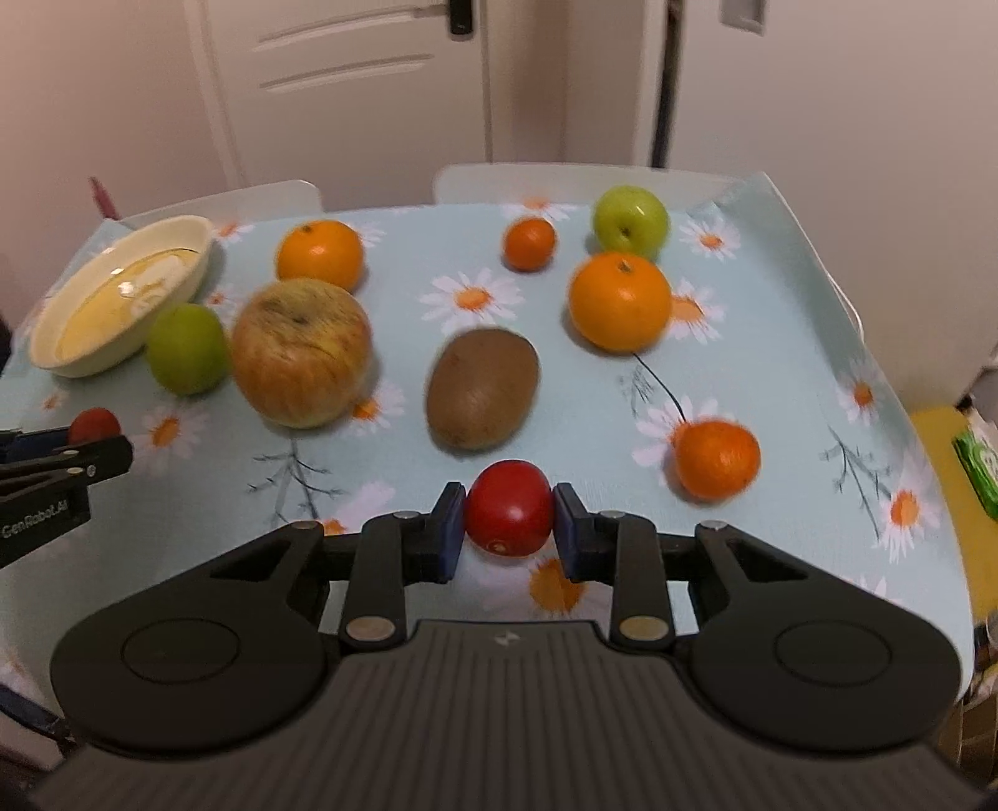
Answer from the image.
the red fruit at x=511, y=505 is the destination; in depth from the camera, the kiwi goes closer
The red fruit at x=511, y=505 is the target; the vertical direction the green apple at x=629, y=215 needs to travel in the image is down.
In image terms, the vertical direction the kiwi must move to reach the green apple is up.
In distance from the camera, the green apple compared with the red fruit at x=511, y=505 is farther.
